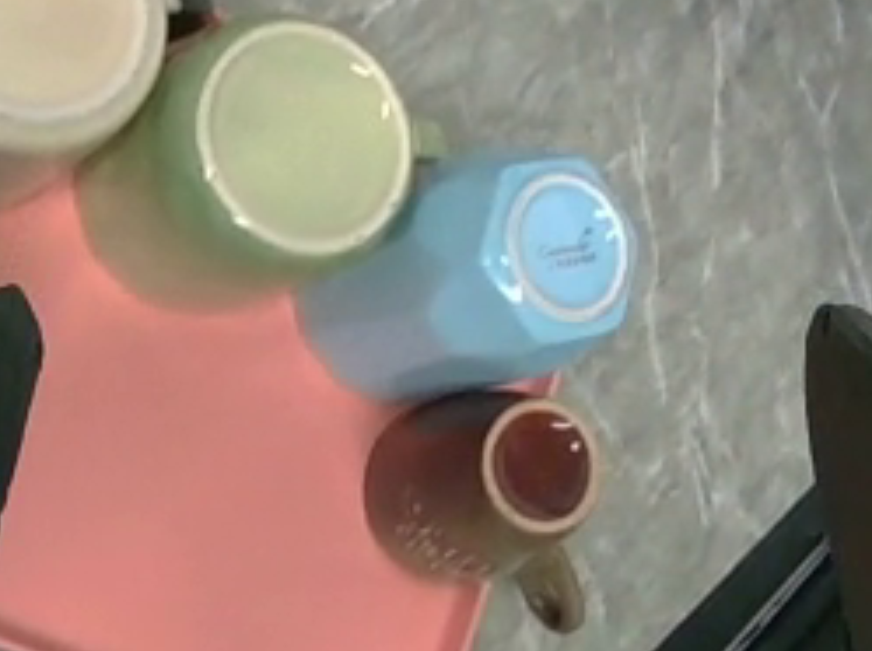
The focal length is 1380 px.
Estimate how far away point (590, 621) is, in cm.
54.1
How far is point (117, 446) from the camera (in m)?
0.45
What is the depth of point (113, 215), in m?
0.44
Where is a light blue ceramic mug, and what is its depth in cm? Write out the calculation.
Pixel: (499, 274)
Opposite edges: (443, 164), (487, 387)
Apparent span = sqrt((487 - 443)^2 + (387 - 164)^2) = 227 px
Real span ≈ 7.3 cm
Depth = focal length * real span / apparent span = 1380 * 7.3 / 227 = 44.4 cm
